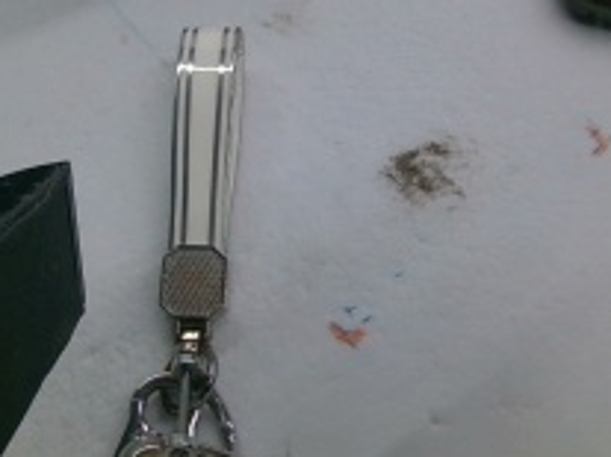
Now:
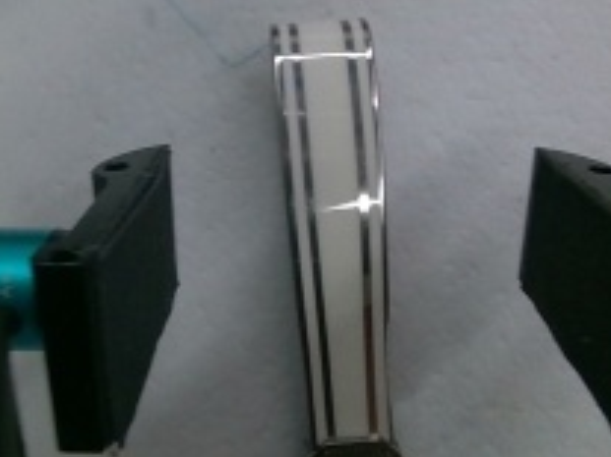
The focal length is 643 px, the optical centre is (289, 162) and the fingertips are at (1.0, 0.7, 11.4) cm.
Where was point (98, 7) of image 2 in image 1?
[94, 34]
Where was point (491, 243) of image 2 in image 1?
[315, 165]
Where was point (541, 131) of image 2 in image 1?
[357, 108]
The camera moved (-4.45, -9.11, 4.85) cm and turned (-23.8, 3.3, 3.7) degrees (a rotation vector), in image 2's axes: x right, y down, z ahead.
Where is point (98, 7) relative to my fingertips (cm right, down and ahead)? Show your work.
In image 1: (94, 34)
Lens distortion: small
With the camera's turn undone = (94, 34) rotated by (23.8, -3.3, -3.7) degrees = (-10, -277)
Disparity in y = -277 - 7 = -284 px
Pixels from centre = -277 - 162 = -439 px
Depth = (focal length × move down - pixels from centre × move ahead) / disparity = (643 × (-9.11) - (-439) × 4.85) / (-284) = (-5857.73 - (-2129.15)) / (-284) = -3728.58 / (-284) = 13.1 cm
Right of the camera = (x - centre x) × depth / focal length = (98 - 289) × 13.1 / 643 = -3.9 cm
Down from the camera = (y - centre y) × depth / focal length = (7 - 162) × 13.1 / 643 = -3.2 cm
From the fingertips = (right, down, depth) - fingertips = (-3.9, -3.2, 13.1) - (1.0, 0.7, 11.4) = (-4.9, -3.9, 1.7) cm
Between the fingers? no
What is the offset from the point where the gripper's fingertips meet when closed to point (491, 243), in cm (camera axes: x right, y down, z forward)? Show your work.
In image 1: (315, 165)
Lens distortion: small
With the camera's turn undone = (315, 165) rotated by (23.8, -3.3, -3.7) degrees = (269, -118)
Disparity in y = -118 - 243 = -361 px
Pixels from centre = -118 - 162 = -280 px
Depth = (focal length × move down - pixels from centre × move ahead) / disparity = (643 × (-9.11) - (-280) × 4.85) / (-361) = (-5857.73 - (-1358)) / (-361) = -4499.73 / (-361) = 12.5 cm
Right of the camera = (x - centre x) × depth / focal length = (491 - 289) × 12.5 / 643 = 3.9 cm
Down from the camera = (y - centre y) × depth / focal length = (243 - 162) × 12.5 / 643 = 1.6 cm
From the fingertips = (right, down, depth) - fingertips = (3.9, 1.6, 12.5) - (1.0, 0.7, 11.4) = (2.9, 0.9, 1.1) cm
Between the fingers? maybe
